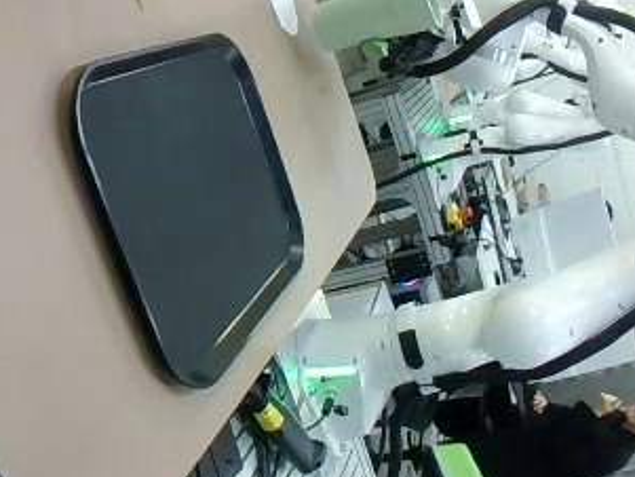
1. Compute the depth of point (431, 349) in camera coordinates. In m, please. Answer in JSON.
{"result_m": 1.076}
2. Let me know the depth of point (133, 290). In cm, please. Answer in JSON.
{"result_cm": 52.3}
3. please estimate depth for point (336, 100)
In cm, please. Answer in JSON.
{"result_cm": 113.0}
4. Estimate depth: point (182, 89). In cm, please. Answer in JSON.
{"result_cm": 67.1}
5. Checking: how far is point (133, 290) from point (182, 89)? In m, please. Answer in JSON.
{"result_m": 0.226}
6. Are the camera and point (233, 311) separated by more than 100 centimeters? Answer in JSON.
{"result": false}
